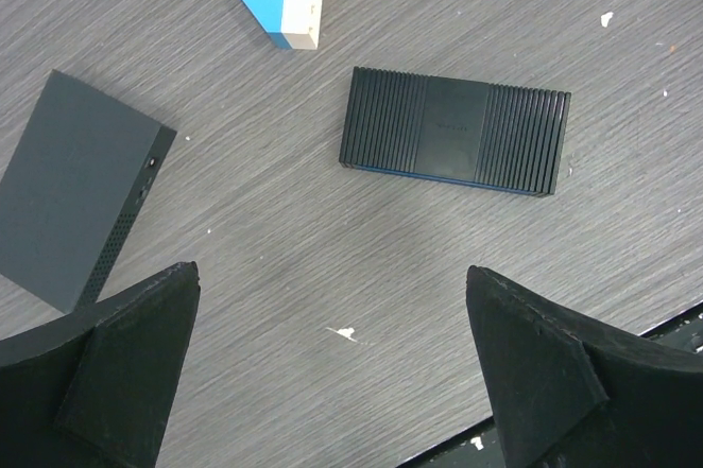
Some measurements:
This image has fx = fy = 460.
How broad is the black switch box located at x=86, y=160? About 10.3 centimetres across.
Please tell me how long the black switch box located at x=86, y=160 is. 15.7 centimetres end to end.
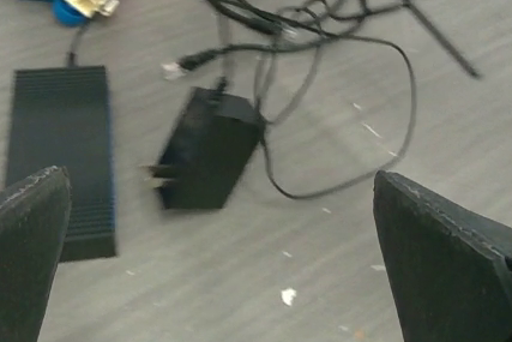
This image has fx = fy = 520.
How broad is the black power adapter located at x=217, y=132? About 5.0 centimetres across.
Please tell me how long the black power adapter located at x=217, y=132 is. 8.1 centimetres end to end.
